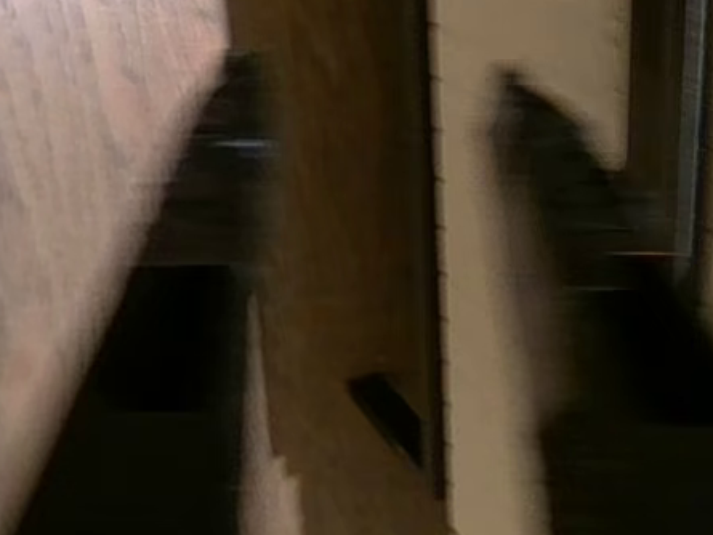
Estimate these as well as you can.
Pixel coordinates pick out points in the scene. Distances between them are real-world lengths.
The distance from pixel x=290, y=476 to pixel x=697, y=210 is thirty-seven centimetres.
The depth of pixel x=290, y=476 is fifty-eight centimetres.
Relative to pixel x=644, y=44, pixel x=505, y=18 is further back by eight centimetres.
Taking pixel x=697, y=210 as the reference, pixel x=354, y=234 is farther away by twenty-eight centimetres.
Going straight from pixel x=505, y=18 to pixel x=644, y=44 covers eight centimetres.
